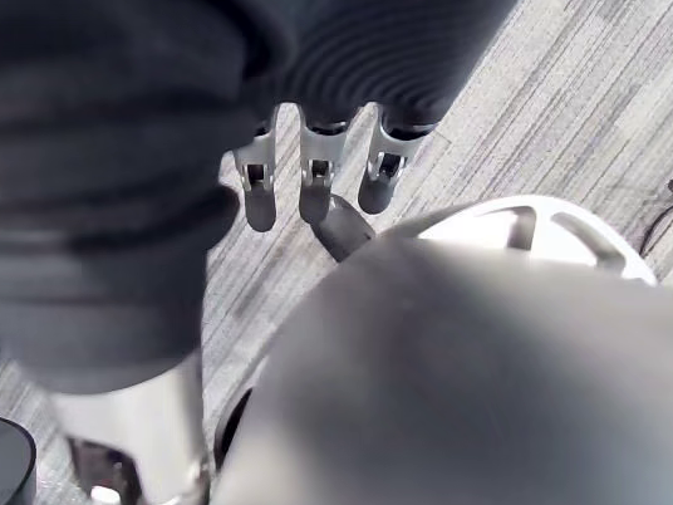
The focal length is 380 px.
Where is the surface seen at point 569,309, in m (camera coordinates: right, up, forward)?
(0.057, -0.014, 0.096)

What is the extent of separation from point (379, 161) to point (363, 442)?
11.4 centimetres

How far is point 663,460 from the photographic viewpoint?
6.1 centimetres

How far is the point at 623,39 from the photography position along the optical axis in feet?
1.768

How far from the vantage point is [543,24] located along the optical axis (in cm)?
54.3

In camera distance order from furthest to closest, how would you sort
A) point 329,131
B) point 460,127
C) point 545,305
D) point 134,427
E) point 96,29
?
1. point 460,127
2. point 329,131
3. point 545,305
4. point 134,427
5. point 96,29

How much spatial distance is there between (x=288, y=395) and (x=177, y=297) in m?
0.030

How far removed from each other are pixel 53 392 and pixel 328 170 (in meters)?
0.128

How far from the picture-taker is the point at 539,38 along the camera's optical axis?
1.784 ft

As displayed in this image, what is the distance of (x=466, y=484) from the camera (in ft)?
0.245

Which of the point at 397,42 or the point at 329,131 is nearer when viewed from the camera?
the point at 397,42

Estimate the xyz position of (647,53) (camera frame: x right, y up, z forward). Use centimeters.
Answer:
(41.3, 26.5, 53.8)

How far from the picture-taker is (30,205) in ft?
0.132

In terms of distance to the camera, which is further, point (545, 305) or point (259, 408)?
point (545, 305)

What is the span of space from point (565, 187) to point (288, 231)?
38.9cm

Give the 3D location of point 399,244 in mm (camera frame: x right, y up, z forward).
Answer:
(22, 3, 134)

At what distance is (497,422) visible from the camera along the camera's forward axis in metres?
0.065

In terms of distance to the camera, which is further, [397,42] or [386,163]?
[386,163]

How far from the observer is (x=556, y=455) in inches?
2.35

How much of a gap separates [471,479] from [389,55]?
0.081 meters

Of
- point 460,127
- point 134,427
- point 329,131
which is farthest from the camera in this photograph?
point 460,127

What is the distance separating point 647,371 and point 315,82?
0.089 metres

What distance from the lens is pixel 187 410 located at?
70 mm
